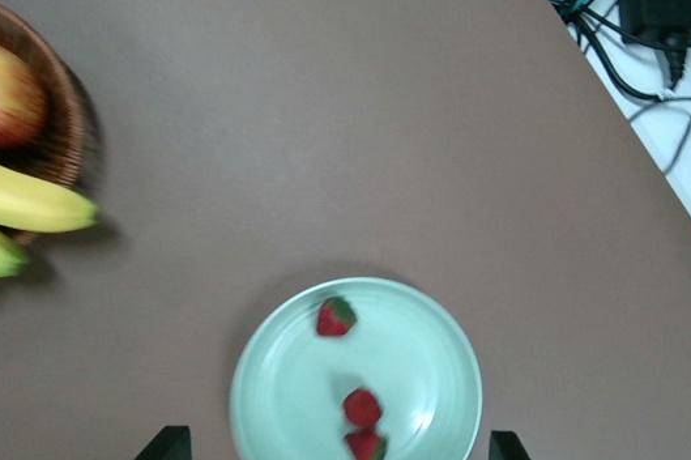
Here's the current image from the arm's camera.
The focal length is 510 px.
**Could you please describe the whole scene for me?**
A light turquoise plate holding a few red berries sits on a plain grey-brown surface, between two dark gripper fingertips. At the left edge there is a brown woven basket with a red and yellow round fruit and bananas. Black cables and a dark device lie on a white surface in the top right corner.

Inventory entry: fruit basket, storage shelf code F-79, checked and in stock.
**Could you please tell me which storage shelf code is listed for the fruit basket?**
The listed storage shelf code is F-79.

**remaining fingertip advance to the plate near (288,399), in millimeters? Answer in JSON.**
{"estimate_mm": 247}

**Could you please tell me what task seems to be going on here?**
The robot seems to be handling fruit, perhaps picking items from or placing them on the dish below it.

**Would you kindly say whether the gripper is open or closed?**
The gripper appears to be open, with its two dark fingertips wide apart.

